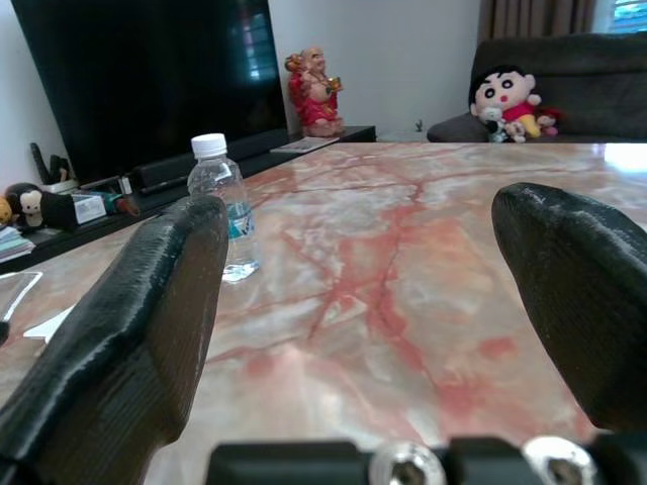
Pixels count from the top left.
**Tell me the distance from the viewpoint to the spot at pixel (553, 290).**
0.077 m

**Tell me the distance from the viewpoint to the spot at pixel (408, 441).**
0.213 m

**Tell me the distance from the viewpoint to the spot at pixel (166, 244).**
0.067 m

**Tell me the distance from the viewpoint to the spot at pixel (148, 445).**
0.067 m

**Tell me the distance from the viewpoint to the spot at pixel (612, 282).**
0.061 m

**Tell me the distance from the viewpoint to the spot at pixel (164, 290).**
0.061 m

